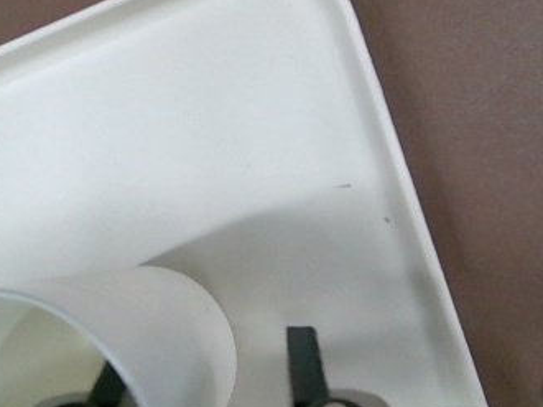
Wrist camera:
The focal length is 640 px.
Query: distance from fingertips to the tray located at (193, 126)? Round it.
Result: about 8 centimeters
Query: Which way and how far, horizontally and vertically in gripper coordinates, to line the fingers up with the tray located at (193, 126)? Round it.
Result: left: 1 centimeter, up: 5 centimeters
